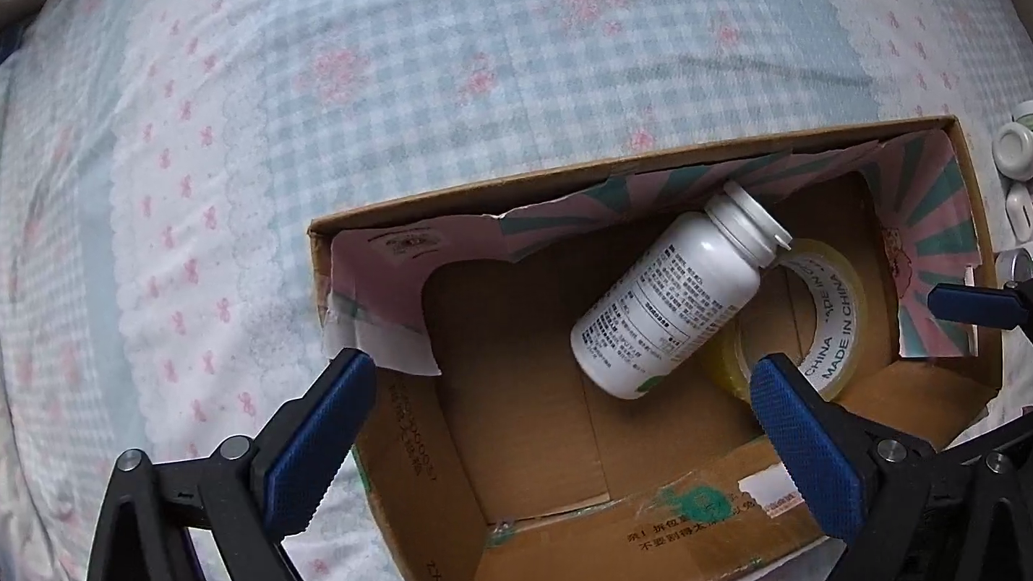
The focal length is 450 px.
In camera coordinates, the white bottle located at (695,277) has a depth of 0.17 metres.
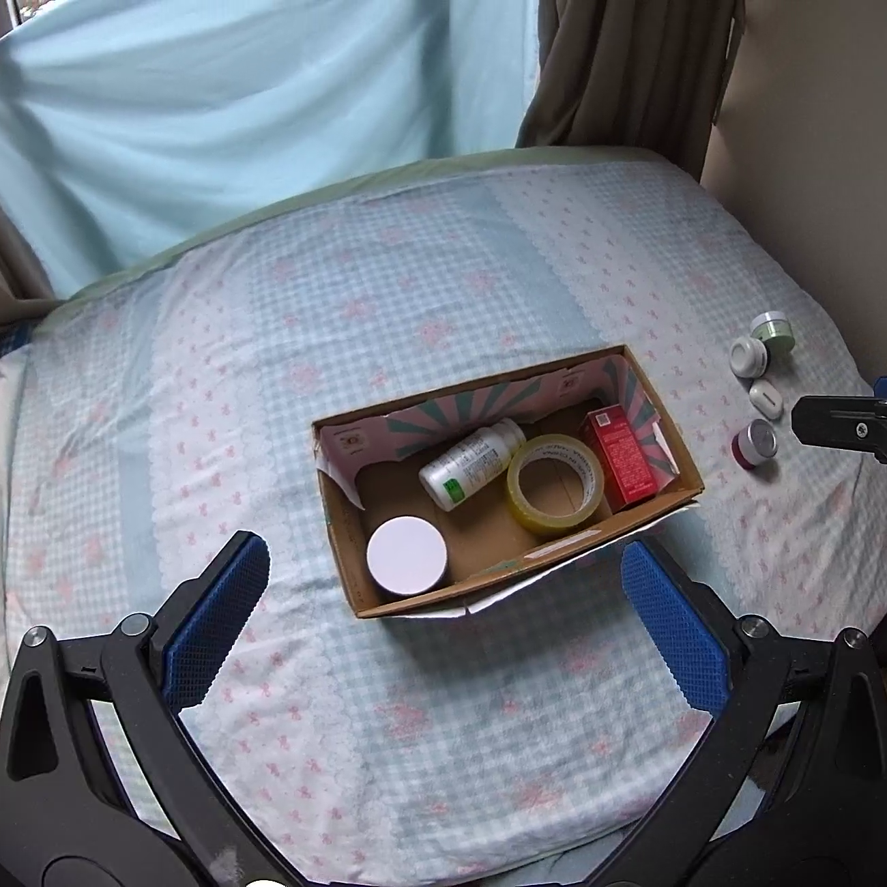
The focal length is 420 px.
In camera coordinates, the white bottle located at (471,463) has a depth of 0.39 metres.
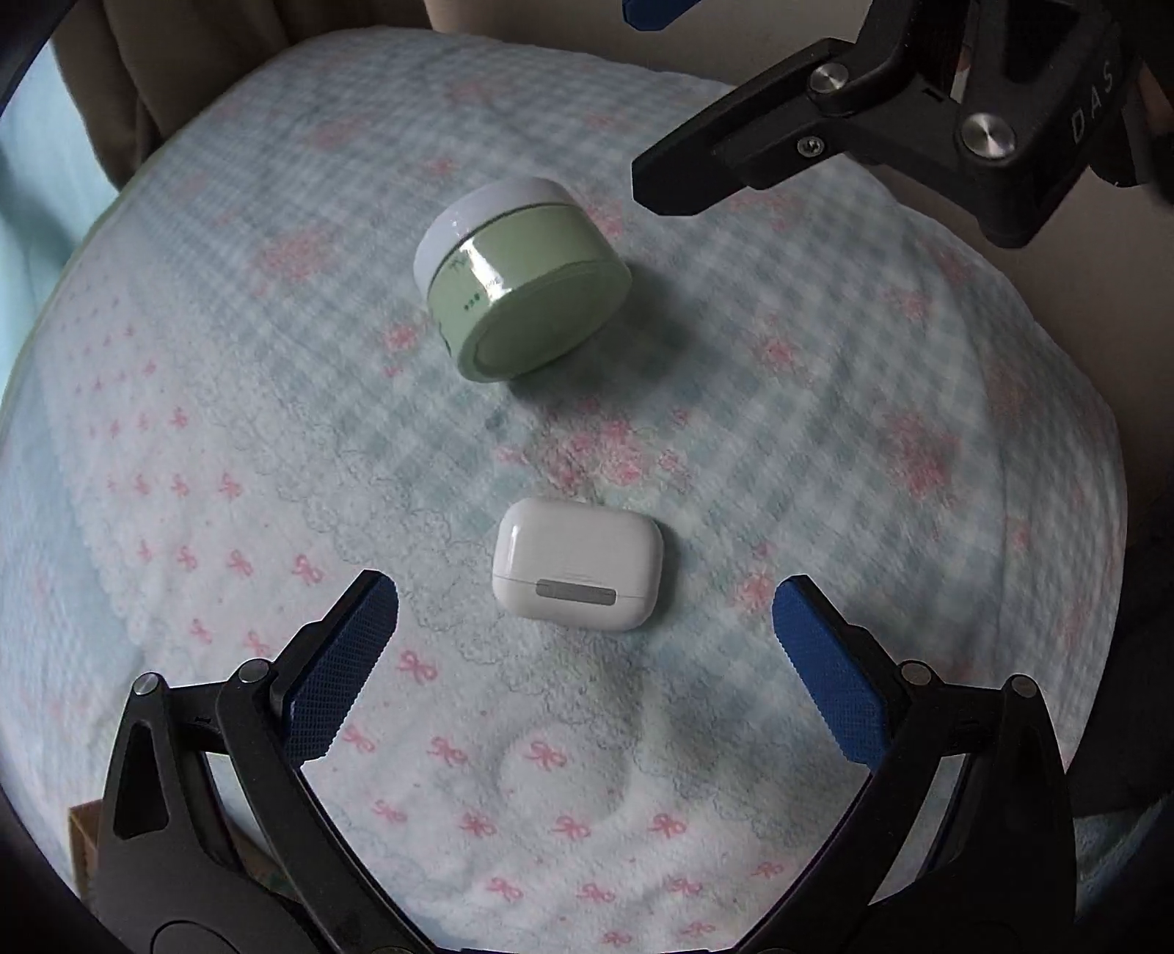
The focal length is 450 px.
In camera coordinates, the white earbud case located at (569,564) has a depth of 0.15 metres.
